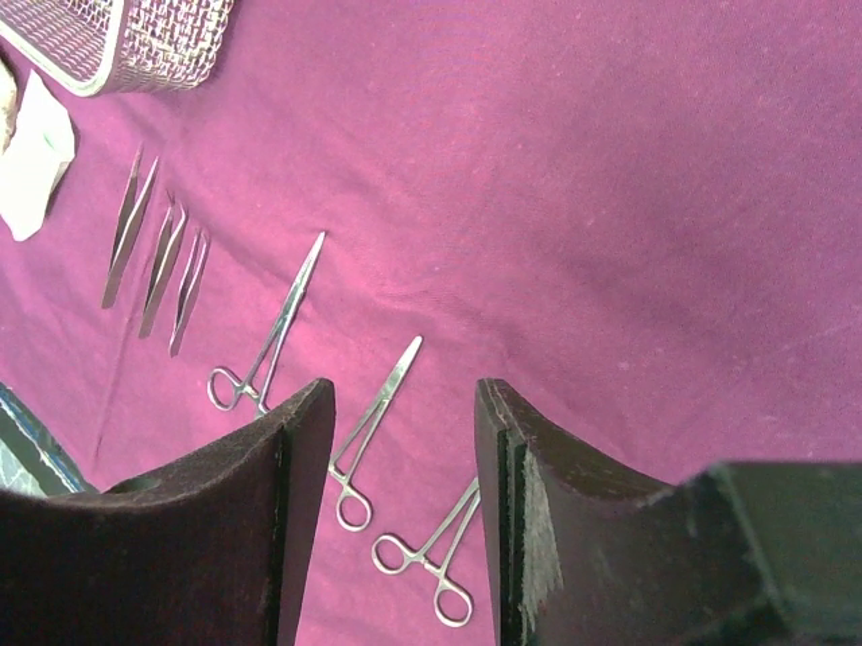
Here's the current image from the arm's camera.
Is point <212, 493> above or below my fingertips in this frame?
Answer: below
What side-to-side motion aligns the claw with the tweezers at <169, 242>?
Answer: left 16.2 centimeters
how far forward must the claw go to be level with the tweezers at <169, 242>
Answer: approximately 18.4 centimeters
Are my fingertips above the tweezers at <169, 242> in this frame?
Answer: no
